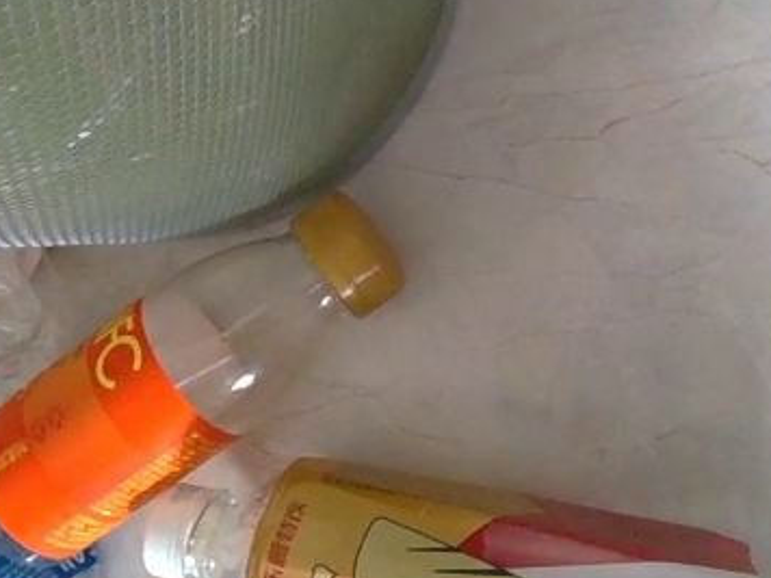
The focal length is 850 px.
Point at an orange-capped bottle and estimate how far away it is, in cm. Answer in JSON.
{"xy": [183, 373], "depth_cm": 26.2}
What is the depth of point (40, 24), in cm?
12.9
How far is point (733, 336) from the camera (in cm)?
26.6
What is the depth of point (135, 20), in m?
0.144
